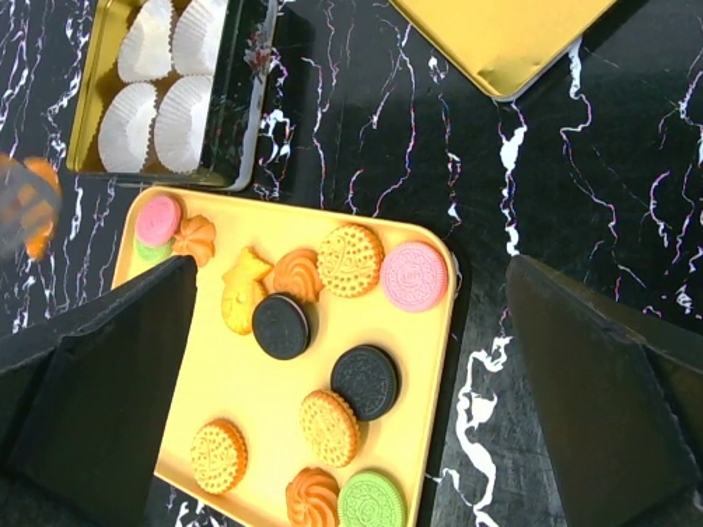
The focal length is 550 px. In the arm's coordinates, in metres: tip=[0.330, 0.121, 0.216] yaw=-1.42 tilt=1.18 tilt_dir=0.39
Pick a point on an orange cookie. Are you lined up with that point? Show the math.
Orange cookie: at (329, 425)
Where the gripper would land, going straight down: (525, 303)
Gap right in the picture ≈ -0.120 m
Gap up in the picture ≈ -0.072 m
Picture right, in the arm's axes = (cos(yaw), sin(yaw)) = (cos(-1.42), sin(-1.42)) = (0.150, -0.989)
Picture up, in the arm's axes = (-sin(yaw), cos(yaw)) = (0.989, 0.150)
Move = gap right × picture right + gap up × picture up = -0.120 × (0.150, -0.989) + (-0.072) × (0.989, 0.150) = (-0.089, 0.108) m
New position = tip + move = (0.330, 0.121) + (-0.089, 0.108) = (0.241, 0.229) m
Length of the move = √((-0.089)² + 0.108²) = 0.140 m
Lined up (within 0.02 m)? 0.140 ≥ 0.02, so no
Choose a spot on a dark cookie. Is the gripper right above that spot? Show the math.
Dark cookie: at (364, 373)
Where the gripper would land, going straight down: (525, 303)
Gap right in the picture ≈ -0.099 m
Gap up in the picture ≈ -0.041 m
Picture right, in the arm's axes = (cos(yaw), sin(yaw)) = (cos(-1.42), sin(-1.42)) = (0.150, -0.989)
Picture up, in the arm's axes = (-sin(yaw), cos(yaw)) = (0.989, 0.150)
Move = gap right × picture right + gap up × picture up = -0.099 × (0.150, -0.989) + (-0.041) × (0.989, 0.150) = (-0.055, 0.092) m
New position = tip + move = (0.330, 0.121) + (-0.055, 0.092) = (0.275, 0.213) m
Length of the move = √((-0.055)² + 0.092²) = 0.107 m
Lined up (within 0.02 m)? 0.107 ≥ 0.02, so no
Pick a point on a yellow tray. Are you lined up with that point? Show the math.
Yellow tray: at (230, 380)
Where the gripper would land, going straight down: (525, 303)
Gap right in the picture ≈ -0.221 m
Gap up in the picture ≈ -0.049 m
Picture right, in the arm's axes = (cos(yaw), sin(yaw)) = (cos(-1.42), sin(-1.42)) = (0.150, -0.989)
Picture up, in the arm's axes = (-sin(yaw), cos(yaw)) = (0.989, 0.150)
Move = gap right × picture right + gap up × picture up = -0.221 × (0.150, -0.989) + (-0.049) × (0.989, 0.150) = (-0.082, 0.211) m
New position = tip + move = (0.330, 0.121) + (-0.082, 0.211) = (0.248, 0.332) m
Length of the move = √((-0.082)² + 0.211²) = 0.226 m
Lined up (within 0.02 m)? 0.226 ≥ 0.02, so no
